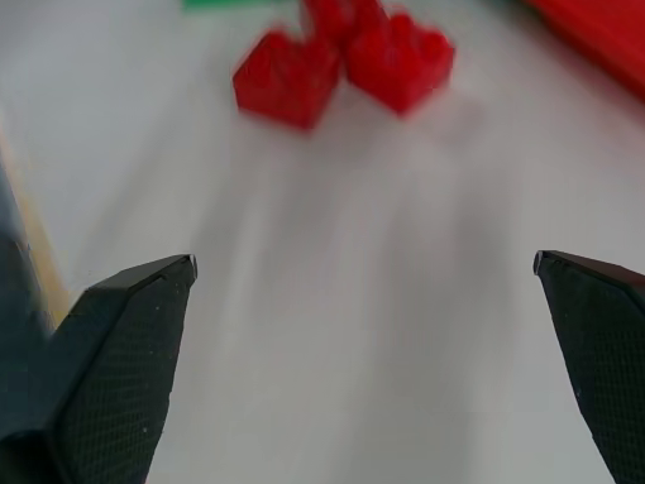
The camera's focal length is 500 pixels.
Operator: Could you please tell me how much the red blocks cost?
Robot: Sorry, I can't tell from the photo.
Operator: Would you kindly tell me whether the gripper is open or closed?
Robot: It is open.
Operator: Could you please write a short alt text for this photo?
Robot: A wrist-camera view of a pale surface with some toy-like pieces near the top and dark gripper fingers on both sides.
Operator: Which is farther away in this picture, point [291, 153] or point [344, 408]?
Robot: point [291, 153]
